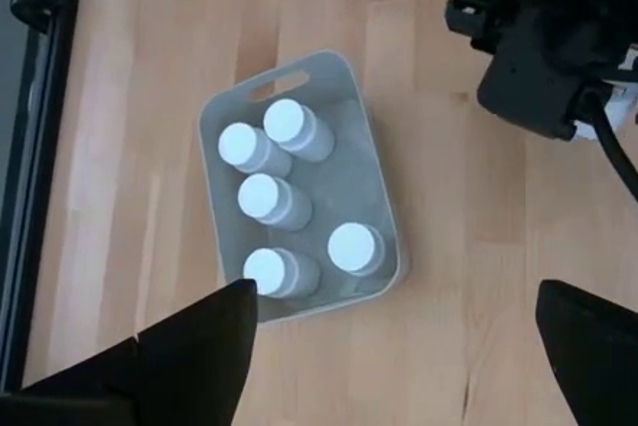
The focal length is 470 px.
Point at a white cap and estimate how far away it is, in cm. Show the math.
Pixel: (355, 240)
Edge pixels: (328, 249), (384, 249)
Apparent size = 384 - 328 = 56 px
Actual size ≈ 4.2 cm
Distance from the camera = focal length × actual size / apparent size = 470 × 4.2 / 56 = 35.2 cm
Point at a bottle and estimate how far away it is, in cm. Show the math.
Pixel: (298, 130)
Edge pixels: (283, 149), (313, 114)
Apparent size = √((313 - 283)² + (149 - 114)²) = 46 px
Actual size ≈ 3.8 cm
Distance from the camera = focal length × actual size / apparent size = 470 × 3.8 / 46 = 38.8 cm
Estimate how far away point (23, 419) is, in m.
0.042
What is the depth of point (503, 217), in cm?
38.2
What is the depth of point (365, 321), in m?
0.405
